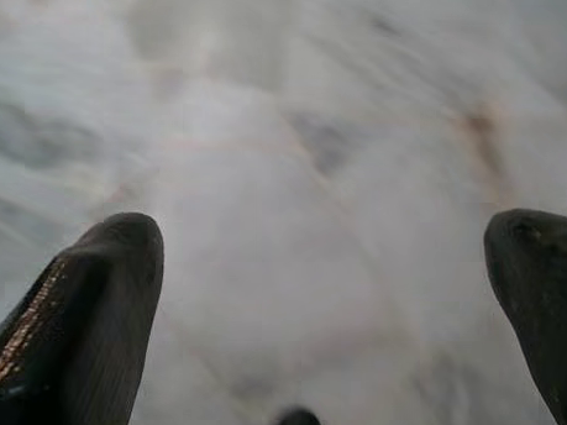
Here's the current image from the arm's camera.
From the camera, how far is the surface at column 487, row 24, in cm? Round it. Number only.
88
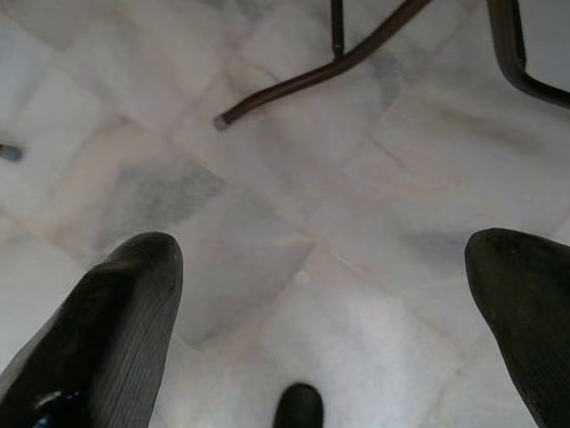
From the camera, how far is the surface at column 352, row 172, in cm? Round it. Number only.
73
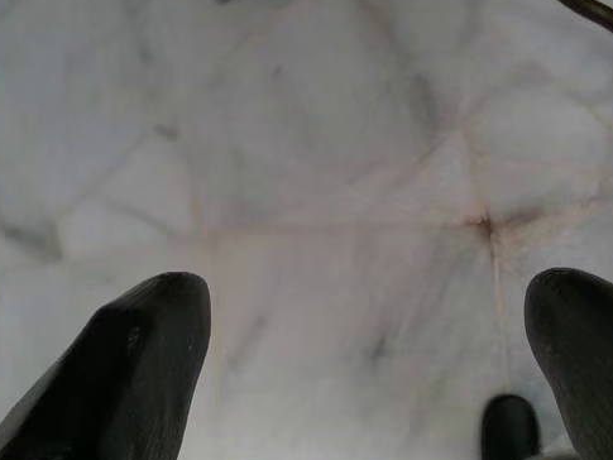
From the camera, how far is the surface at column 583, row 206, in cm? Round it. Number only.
66
